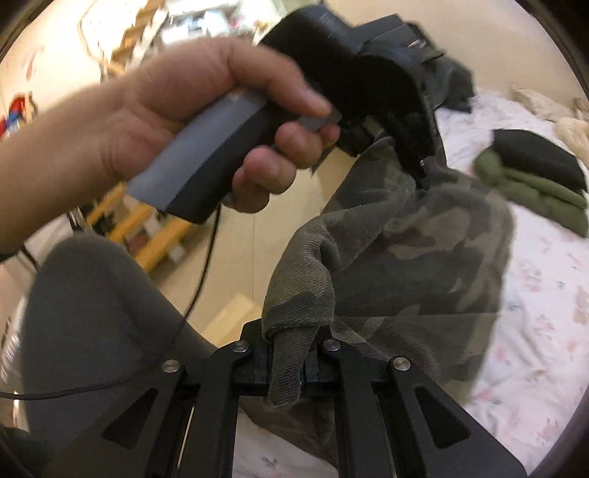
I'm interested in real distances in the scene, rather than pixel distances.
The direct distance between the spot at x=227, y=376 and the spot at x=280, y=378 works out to 0.02m.
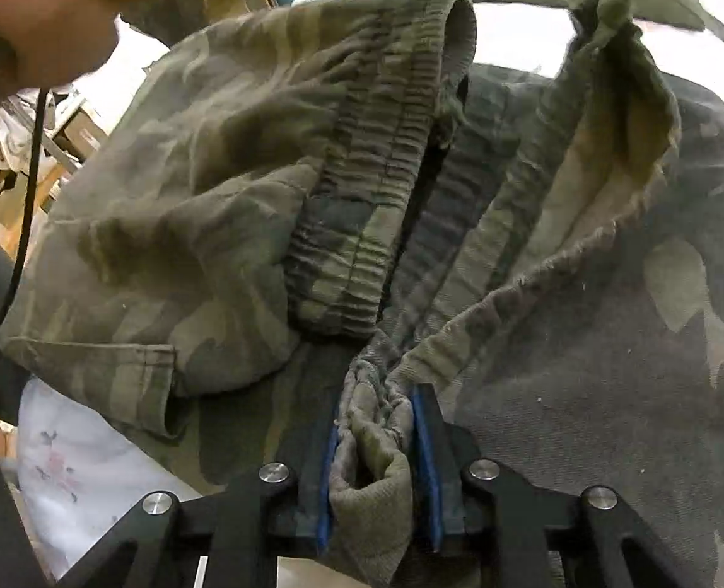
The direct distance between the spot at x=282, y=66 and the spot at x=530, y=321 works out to 0.15m.
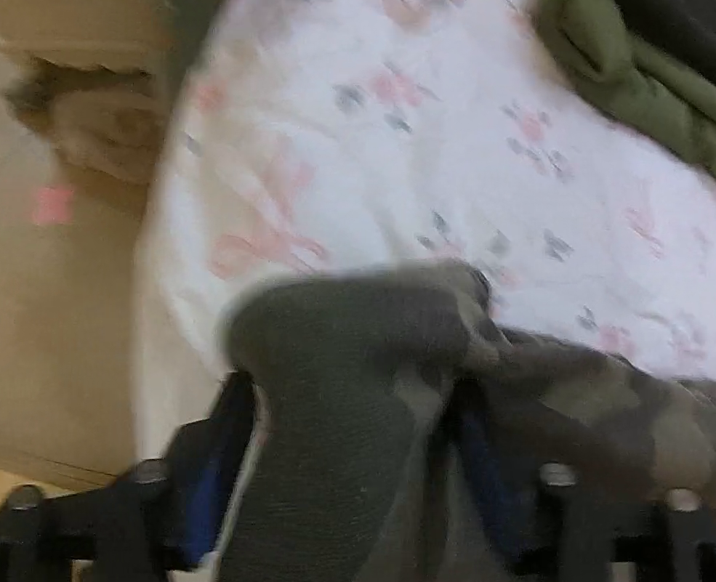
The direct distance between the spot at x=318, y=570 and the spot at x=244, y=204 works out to 0.13m.
